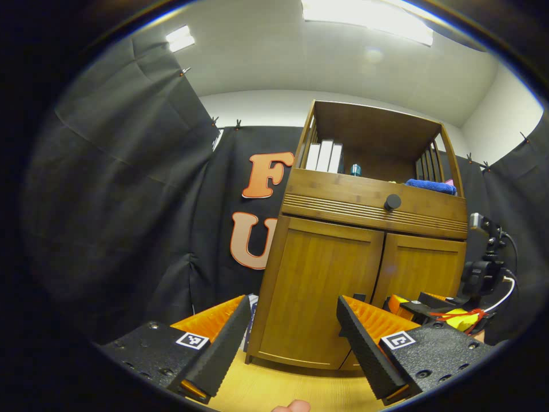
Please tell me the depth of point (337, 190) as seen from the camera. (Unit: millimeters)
I'd estimate 467mm.
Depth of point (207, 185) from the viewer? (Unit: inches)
The camera is 43.2in from point (207, 185).
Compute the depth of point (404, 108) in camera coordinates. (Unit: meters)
About 1.665m from the camera.
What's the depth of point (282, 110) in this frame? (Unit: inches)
It's about 79.9in away.
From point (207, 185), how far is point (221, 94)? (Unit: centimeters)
It's about 244.6cm.
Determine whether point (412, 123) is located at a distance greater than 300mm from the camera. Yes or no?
Yes
